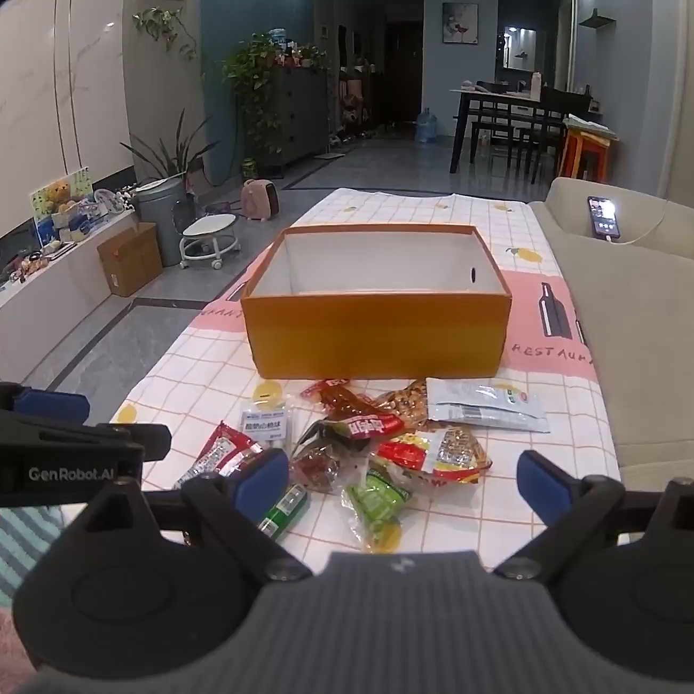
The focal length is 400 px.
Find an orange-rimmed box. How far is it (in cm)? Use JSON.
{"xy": [339, 299], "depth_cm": 40.1}
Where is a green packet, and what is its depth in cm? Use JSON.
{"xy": [375, 502], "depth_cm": 29.7}
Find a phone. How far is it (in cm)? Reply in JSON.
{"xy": [603, 218], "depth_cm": 91.7}
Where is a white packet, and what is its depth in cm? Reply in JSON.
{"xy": [476, 403], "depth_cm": 41.4}
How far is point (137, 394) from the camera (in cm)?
43.3
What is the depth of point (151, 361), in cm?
109.7
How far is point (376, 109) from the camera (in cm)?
490.3
